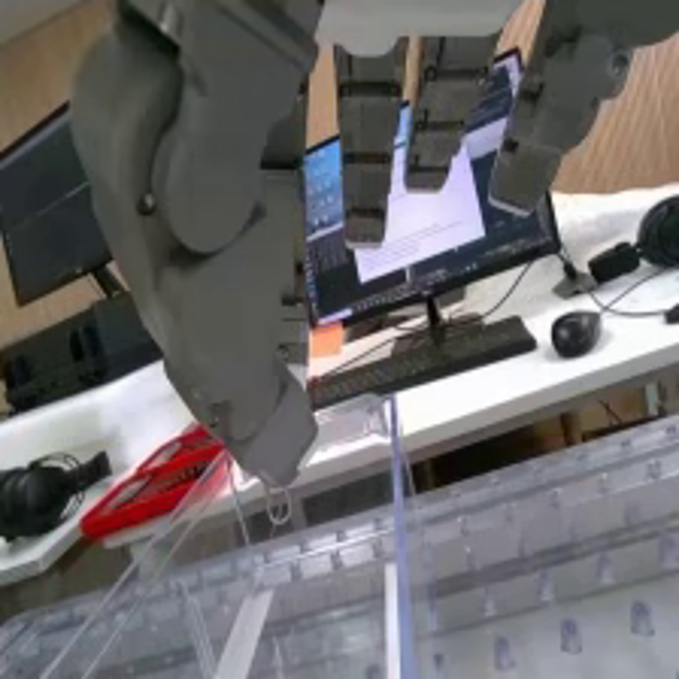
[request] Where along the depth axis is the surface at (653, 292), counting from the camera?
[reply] around 69.7 centimeters
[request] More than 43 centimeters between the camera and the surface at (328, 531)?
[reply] nope
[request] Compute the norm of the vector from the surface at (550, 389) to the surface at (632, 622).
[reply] around 40.4 centimeters
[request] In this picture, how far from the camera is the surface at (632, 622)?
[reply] around 14.9 centimeters
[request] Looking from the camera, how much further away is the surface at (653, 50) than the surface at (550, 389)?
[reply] around 161.3 centimeters
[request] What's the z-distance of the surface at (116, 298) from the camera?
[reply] around 98.3 centimeters
